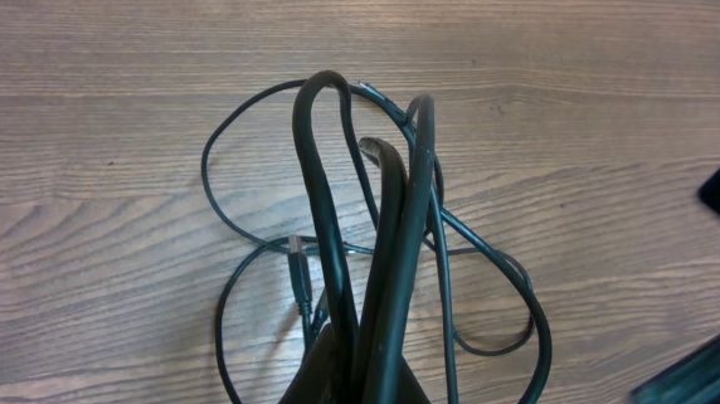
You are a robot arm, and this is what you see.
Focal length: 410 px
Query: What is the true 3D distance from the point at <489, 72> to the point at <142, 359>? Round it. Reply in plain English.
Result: Straight-line distance, the point at <489, 72> to the point at <142, 359>: 43 cm.
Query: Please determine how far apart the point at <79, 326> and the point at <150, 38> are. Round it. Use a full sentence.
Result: Taking depth into account, the point at <79, 326> and the point at <150, 38> are 24 cm apart.
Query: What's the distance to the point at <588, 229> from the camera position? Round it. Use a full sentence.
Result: Relative to the camera, the point at <588, 229> sits at a depth of 43 cm.
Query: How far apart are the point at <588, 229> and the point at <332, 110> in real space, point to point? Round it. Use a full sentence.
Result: In the real scene, the point at <588, 229> and the point at <332, 110> are separated by 29 cm, point to point.
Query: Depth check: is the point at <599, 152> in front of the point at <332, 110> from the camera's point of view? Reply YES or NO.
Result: NO
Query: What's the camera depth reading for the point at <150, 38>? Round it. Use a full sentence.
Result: The point at <150, 38> has a depth from the camera of 36 cm.
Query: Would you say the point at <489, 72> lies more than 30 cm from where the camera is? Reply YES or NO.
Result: YES
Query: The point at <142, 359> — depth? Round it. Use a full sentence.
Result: The point at <142, 359> is at a depth of 29 cm.
